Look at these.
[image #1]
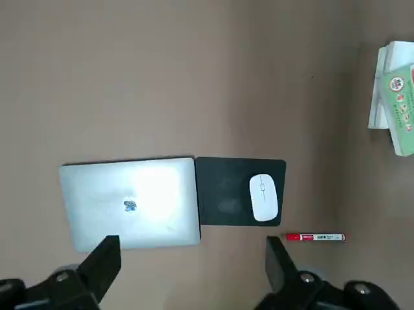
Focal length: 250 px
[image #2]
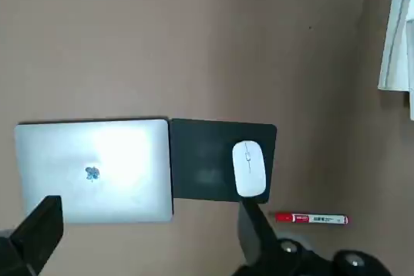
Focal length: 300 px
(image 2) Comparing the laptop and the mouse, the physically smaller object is the mouse.
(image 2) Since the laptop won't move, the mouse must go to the left in the image to meet it.
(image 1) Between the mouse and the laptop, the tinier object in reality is the mouse.
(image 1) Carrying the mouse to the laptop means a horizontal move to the left in the frame.
